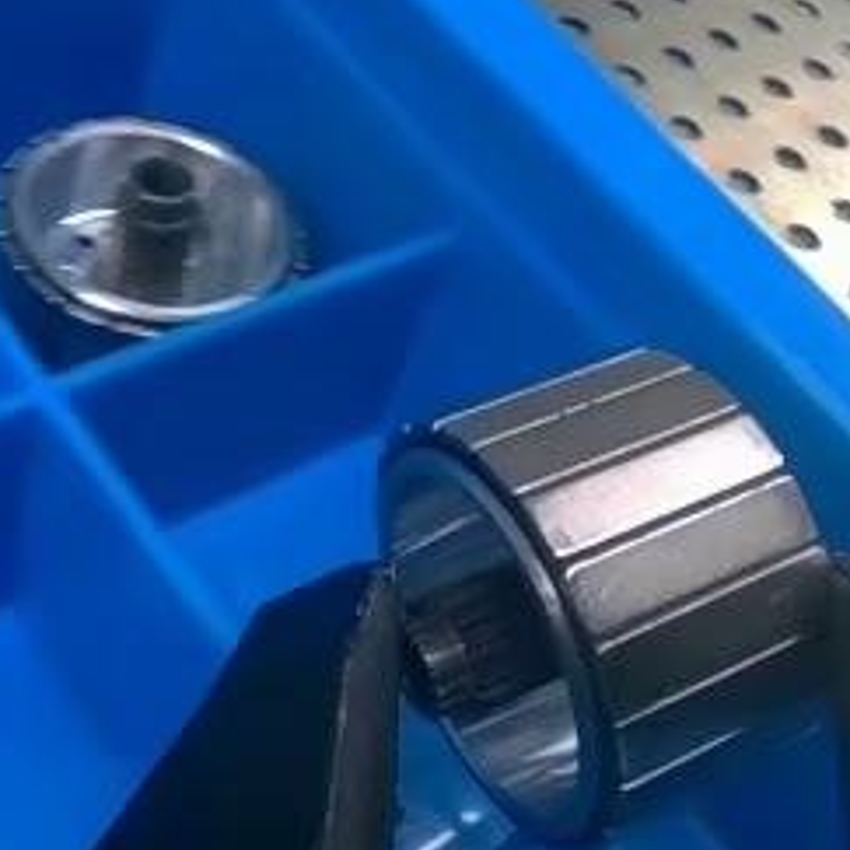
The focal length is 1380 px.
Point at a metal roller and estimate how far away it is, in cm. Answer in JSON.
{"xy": [606, 554], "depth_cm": 8.9}
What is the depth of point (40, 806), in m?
0.14
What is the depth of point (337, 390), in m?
0.15
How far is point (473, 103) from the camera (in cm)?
14.1
